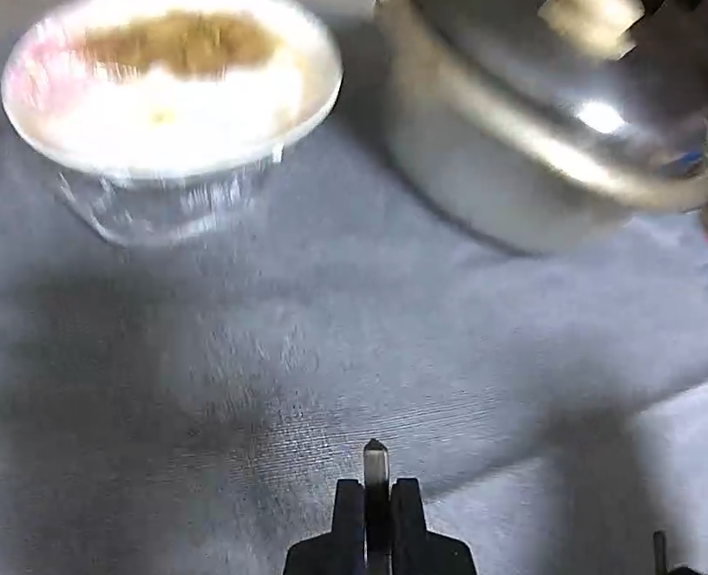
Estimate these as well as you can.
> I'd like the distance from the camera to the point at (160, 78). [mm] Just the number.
298
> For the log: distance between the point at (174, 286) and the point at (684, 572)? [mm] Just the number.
265
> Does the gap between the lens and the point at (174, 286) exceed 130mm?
Yep.
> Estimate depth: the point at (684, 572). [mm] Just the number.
164
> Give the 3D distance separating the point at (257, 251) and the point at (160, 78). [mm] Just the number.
136
